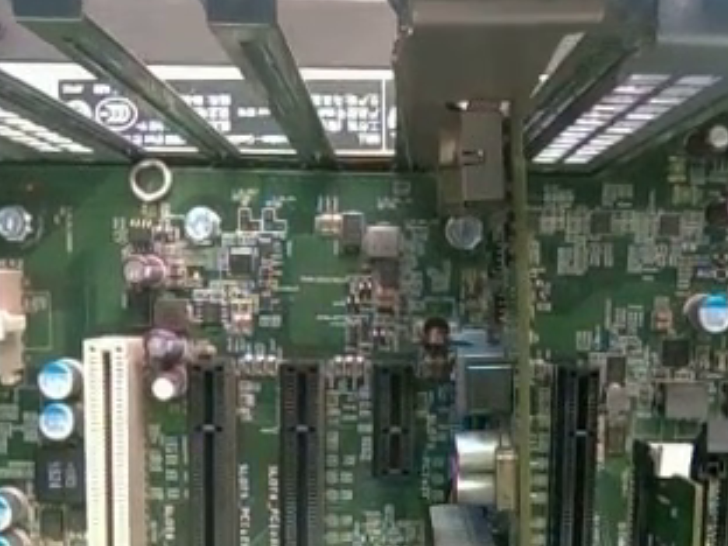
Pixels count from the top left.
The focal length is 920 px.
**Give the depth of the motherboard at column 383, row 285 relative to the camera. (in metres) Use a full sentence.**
In this image, the depth of the motherboard at column 383, row 285 is roughly 0.208 m.

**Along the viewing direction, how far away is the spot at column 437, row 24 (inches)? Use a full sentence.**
From the viewpoint of this photo, the spot at column 437, row 24 is 4.0 in away.

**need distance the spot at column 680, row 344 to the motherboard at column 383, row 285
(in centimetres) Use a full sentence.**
distance from the spot at column 680, row 344 to the motherboard at column 383, row 285 is roughly 6.9 cm

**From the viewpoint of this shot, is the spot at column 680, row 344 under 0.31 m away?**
Yes.

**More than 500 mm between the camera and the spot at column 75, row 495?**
No.

